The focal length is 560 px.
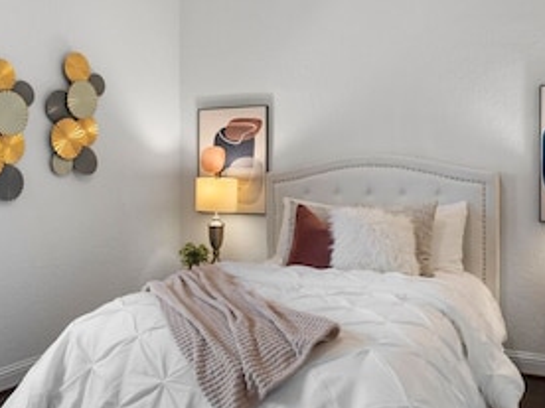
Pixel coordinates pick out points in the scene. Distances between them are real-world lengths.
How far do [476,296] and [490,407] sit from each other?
621 mm

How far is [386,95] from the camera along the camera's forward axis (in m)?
3.81

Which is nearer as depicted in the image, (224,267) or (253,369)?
(253,369)

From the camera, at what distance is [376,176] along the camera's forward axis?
377 cm

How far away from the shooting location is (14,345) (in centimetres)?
329

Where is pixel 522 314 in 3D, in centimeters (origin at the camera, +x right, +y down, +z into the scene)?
(153, 67, 342)

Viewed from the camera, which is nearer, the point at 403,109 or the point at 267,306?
the point at 267,306

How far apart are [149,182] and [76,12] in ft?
4.24

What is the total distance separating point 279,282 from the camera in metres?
2.76

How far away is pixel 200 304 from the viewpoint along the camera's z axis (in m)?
2.16

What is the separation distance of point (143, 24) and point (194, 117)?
788 millimetres

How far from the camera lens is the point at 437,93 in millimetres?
3645

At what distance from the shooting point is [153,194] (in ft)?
14.1

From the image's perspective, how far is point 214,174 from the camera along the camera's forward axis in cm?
435

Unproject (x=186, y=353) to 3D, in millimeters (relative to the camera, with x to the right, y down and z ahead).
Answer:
(-283, 494, 1863)

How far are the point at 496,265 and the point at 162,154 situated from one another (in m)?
2.55

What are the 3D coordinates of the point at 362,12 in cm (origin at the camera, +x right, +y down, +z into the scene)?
(63, -133, 387)

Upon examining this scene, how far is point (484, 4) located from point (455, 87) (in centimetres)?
54

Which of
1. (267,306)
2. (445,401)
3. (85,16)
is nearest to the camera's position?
(445,401)

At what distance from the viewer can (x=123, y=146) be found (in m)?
4.01

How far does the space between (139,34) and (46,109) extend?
3.49ft

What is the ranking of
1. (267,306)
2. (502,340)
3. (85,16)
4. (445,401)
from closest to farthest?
1. (445,401)
2. (267,306)
3. (502,340)
4. (85,16)

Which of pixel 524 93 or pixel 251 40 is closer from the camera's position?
pixel 524 93
